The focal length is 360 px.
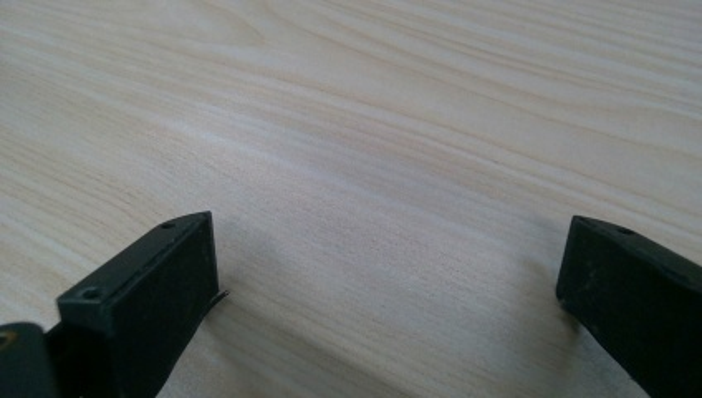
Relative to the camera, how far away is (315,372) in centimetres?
8.5

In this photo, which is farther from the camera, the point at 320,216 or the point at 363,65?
the point at 363,65

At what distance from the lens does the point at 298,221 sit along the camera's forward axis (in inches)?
4.04

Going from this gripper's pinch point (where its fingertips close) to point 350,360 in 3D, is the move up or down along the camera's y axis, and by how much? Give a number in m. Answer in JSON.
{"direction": "down", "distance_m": 0.030}

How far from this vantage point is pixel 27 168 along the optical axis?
11.1 cm

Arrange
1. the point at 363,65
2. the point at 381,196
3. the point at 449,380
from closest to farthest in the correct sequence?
the point at 449,380, the point at 381,196, the point at 363,65

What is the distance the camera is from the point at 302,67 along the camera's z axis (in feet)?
0.42

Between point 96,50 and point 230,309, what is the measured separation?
114mm

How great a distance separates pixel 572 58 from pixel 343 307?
0.398 ft

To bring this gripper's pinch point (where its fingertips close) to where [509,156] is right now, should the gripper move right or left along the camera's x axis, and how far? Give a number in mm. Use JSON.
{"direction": "right", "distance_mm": 41}

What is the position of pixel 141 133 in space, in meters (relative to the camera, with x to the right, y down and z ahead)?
(-0.068, -0.022, 0.117)

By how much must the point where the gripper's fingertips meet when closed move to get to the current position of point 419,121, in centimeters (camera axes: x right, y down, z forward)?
(1.4, -3.4, 0.6)

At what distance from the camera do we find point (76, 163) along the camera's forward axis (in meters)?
0.11

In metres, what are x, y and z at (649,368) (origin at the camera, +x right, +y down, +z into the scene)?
(0.054, 0.030, 0.064)

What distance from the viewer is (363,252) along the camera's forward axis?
0.323 ft

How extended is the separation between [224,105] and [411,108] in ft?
0.21

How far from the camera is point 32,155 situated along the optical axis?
113 mm

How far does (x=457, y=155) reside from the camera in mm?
112

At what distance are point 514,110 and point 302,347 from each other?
99mm

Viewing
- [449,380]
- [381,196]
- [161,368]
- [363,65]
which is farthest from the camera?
[363,65]

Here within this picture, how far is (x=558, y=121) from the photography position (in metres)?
0.12

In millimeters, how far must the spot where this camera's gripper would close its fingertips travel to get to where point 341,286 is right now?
25

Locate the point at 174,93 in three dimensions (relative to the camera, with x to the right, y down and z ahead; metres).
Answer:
(-0.061, -0.037, 0.124)

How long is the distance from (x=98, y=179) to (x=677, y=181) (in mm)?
176

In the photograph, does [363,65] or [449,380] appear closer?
[449,380]

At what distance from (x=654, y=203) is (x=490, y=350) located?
68 millimetres

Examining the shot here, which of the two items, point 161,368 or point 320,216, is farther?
point 320,216
